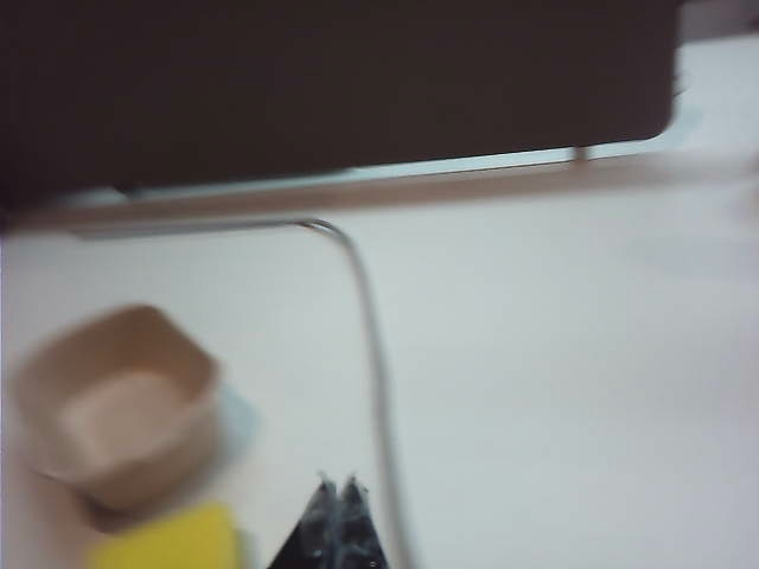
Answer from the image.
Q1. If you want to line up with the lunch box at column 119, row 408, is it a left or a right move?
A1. left

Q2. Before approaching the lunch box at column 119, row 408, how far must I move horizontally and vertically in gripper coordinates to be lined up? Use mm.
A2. left: 199 / down: 215

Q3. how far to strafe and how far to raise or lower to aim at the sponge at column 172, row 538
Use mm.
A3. left: 96 / down: 159

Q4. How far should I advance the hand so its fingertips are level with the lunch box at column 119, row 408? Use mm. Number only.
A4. 235

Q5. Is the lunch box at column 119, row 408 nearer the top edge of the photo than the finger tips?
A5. yes

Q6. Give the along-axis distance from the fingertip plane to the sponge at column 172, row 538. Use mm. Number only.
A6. 94

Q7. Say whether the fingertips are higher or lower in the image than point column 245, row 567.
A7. higher

